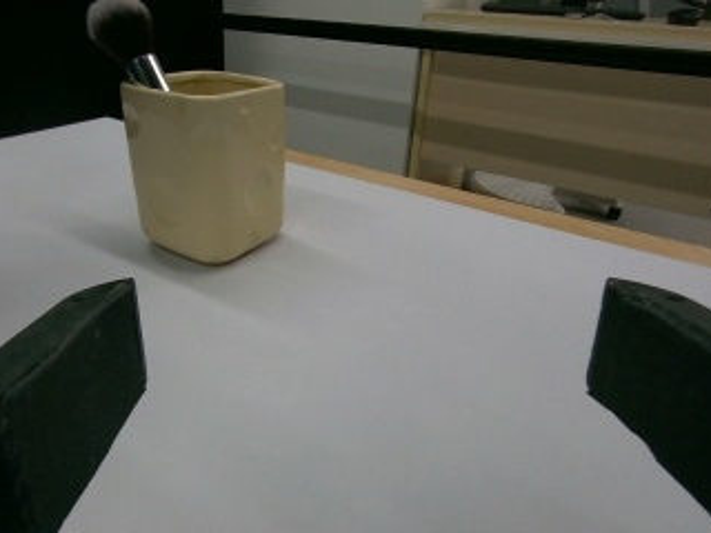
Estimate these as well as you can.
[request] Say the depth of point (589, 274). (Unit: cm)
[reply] Roughly 34.0 centimeters from the viewpoint.
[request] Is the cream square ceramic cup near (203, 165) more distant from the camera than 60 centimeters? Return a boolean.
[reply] False
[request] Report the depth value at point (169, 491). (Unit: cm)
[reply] Its depth is about 17.0 centimeters.
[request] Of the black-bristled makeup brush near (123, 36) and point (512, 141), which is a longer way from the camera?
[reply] Point (512, 141), it's more distant.
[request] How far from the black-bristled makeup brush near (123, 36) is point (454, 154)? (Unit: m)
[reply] roughly 1.351 meters
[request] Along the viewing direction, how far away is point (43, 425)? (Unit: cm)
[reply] Estimated at 6.0 centimeters.
